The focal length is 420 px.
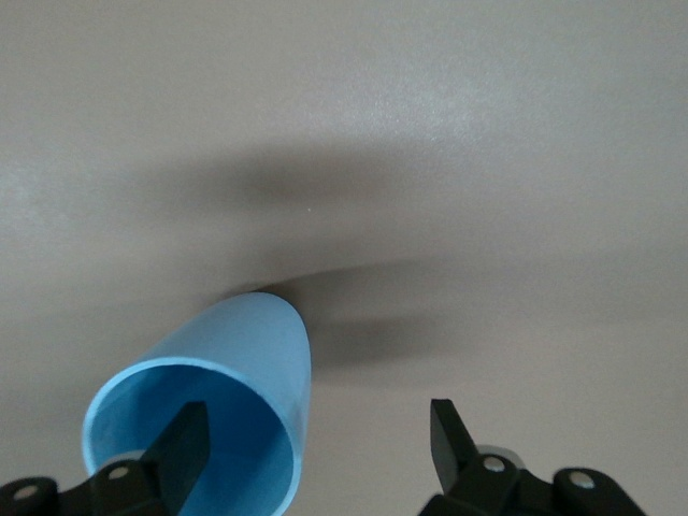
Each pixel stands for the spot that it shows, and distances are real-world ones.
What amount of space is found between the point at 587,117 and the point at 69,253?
0.297 m

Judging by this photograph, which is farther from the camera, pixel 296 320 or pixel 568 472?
pixel 296 320

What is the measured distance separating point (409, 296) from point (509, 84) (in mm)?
123

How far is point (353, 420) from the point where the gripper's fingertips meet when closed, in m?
0.108

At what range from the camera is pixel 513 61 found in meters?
0.207

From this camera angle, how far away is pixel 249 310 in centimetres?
20.0

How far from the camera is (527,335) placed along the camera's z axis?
9.56 inches

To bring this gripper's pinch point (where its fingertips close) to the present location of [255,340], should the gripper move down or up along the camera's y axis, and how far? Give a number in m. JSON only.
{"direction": "up", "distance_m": 0.028}

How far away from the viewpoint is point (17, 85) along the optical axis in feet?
0.724

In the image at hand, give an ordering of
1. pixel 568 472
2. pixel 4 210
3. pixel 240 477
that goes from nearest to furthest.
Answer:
1. pixel 568 472
2. pixel 240 477
3. pixel 4 210

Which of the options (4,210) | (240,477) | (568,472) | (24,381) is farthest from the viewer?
(24,381)

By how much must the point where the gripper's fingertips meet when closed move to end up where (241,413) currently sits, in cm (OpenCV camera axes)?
(-4.5, 2.1, 5.5)

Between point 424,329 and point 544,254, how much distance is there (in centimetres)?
7.9

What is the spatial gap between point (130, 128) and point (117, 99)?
0.62 inches

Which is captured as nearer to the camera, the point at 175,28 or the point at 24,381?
the point at 175,28

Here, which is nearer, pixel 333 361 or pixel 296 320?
pixel 296 320

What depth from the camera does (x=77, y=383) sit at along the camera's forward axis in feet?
0.868

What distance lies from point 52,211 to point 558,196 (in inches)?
11.17

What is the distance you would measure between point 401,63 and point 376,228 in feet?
0.280

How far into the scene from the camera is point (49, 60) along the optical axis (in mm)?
217

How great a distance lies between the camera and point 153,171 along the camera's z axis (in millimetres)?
229

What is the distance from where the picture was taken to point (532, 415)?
25.6 centimetres

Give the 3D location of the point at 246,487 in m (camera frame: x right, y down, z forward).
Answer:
(-0.041, 0.093, 0.169)

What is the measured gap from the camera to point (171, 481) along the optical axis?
0.120 m

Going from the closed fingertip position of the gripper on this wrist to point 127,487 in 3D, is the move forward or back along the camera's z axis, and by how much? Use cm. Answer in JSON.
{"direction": "back", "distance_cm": 6.4}

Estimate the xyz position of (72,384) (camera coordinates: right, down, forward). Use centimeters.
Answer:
(-17.6, 8.0, 26.5)

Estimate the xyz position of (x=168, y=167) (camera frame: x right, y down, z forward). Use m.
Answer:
(-0.098, -0.051, 0.228)
